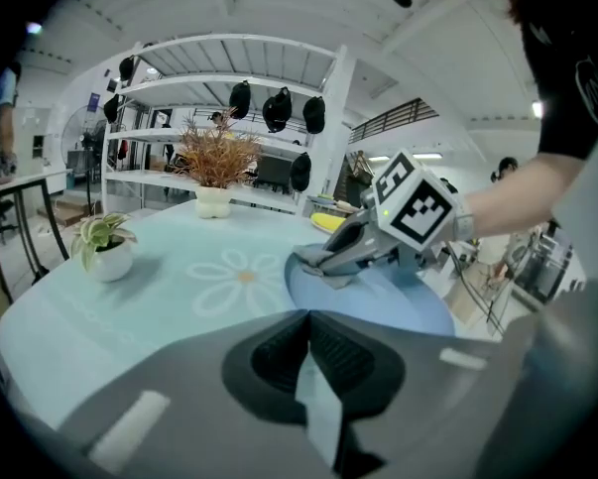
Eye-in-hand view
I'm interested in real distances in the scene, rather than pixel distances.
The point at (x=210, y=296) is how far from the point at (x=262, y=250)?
5.4 inches

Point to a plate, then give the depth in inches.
(x=386, y=299), 8.4 inches

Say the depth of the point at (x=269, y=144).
34.7 inches

